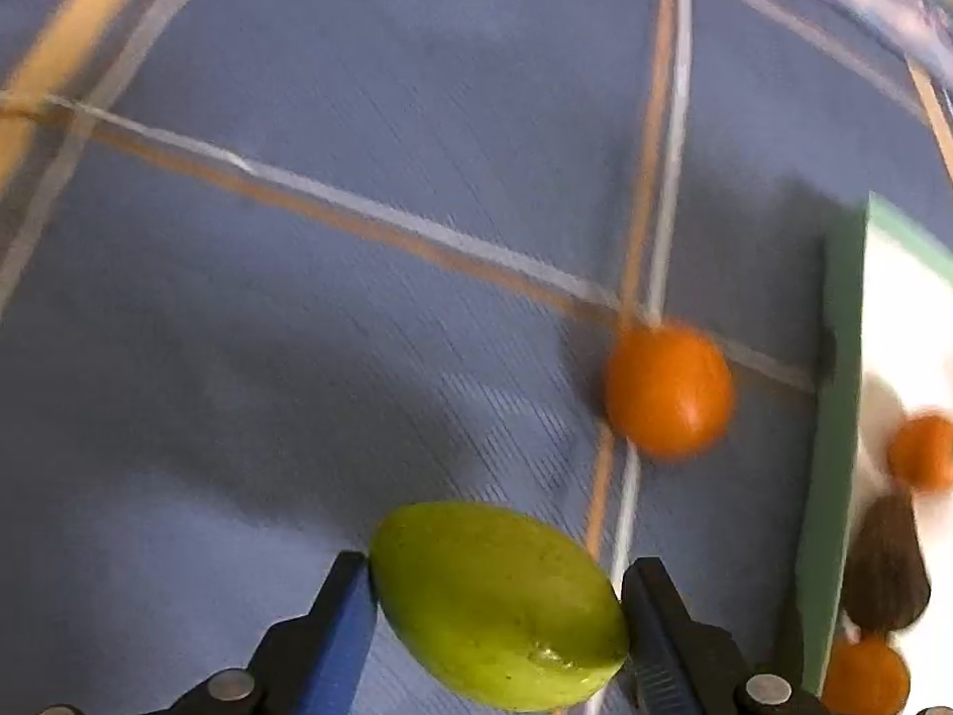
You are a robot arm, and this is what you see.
Assuming identical actual sizes, which would cover more pixels: the orange at (669, 383) or the green fruit at (507, 611)?
the green fruit
If the orange at (669, 383) and the green fruit at (507, 611) are sorted by x with reverse=True, which ends up last, the orange at (669, 383) or the green fruit at (507, 611)?
the green fruit
When the wrist drifts left in the image from above the orange at (669, 383), is it going toward or away from the green fruit at (507, 611)?
toward
Sliding a ruler held flat across the picture from its top edge downward, which of the orange at (669, 383) or the green fruit at (507, 611) does the ruler reach first?
the orange
